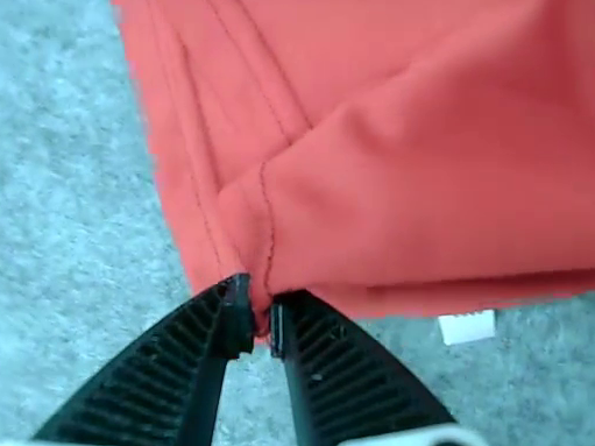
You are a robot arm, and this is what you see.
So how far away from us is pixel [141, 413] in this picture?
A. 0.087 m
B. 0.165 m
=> A
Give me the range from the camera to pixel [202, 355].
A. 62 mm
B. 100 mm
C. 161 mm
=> B
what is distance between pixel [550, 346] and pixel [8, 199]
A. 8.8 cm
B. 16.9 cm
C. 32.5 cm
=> B
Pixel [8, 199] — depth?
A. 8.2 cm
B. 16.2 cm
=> B
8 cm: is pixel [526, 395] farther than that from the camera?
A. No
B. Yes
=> B
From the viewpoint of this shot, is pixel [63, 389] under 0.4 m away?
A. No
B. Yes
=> B
